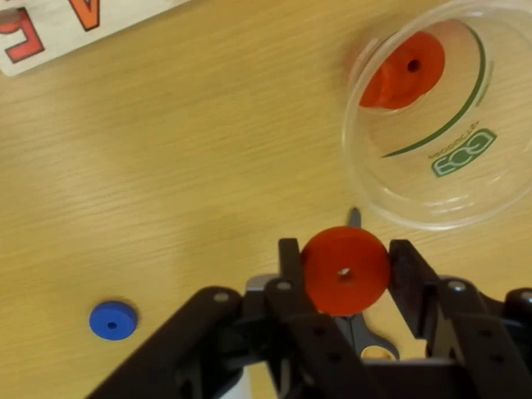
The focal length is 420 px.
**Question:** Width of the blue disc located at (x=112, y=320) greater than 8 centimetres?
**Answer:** No

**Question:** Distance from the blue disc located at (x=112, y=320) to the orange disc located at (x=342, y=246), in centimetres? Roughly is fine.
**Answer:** About 26 centimetres apart.

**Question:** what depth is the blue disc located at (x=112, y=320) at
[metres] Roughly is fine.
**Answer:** The depth is 0.35 metres.

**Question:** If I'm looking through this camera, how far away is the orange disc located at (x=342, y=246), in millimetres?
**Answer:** Its depth is about 161 millimetres.

